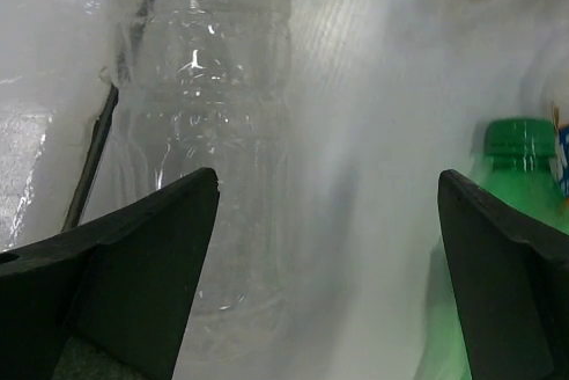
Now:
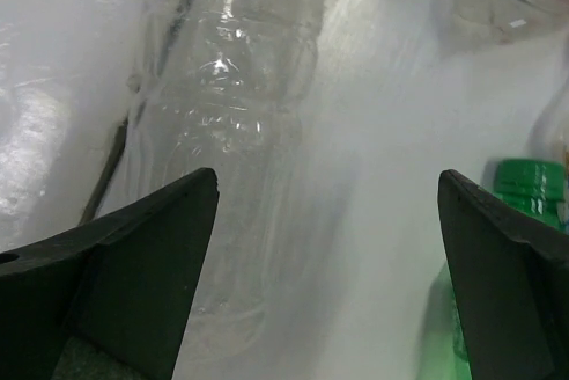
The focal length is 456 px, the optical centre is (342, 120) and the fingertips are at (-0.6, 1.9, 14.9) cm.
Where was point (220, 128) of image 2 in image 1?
[209, 125]
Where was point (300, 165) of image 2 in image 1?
[294, 149]
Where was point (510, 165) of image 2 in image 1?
[499, 126]
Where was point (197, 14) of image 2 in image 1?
[166, 15]
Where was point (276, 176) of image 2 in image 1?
[273, 165]
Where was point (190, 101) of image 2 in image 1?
[174, 104]
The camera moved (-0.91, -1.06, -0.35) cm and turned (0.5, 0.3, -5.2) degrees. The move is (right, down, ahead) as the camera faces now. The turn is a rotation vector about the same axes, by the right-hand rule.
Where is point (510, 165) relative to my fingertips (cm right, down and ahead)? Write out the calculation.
Same point in image 1: (499, 126)
Lens distortion: small
With the camera's turn undone = (499, 126) rotated by (-0.5, -0.3, 5.2) degrees = (495, 144)
Shift in y = 144 - 165 = -21 px
Pixels from centre = 144 - 120 = 24 px
Depth = (focal length · move down - pixels from centre · move ahead) / shift = (456 · (-1.06) - 24 · (-0.35)) / (-21) = (-483.36 - (-8.4)) / (-21) = -474.96 / (-21) = 22.6 cm
Right of the camera = (x - centre x) · depth / focal length = (510 - 342) · 22.6 / 456 = 8.3 cm
Down from the camera = (y - centre y) · depth / focal length = (165 - 120) · 22.6 / 456 = 2.2 cm
Offset = (right, down, depth) - fingertips = (8.3, 2.2, 22.6) - (-0.6, 1.9, 14.9) = (8.9, 0.3, 7.7) cm
Between the fingers? no
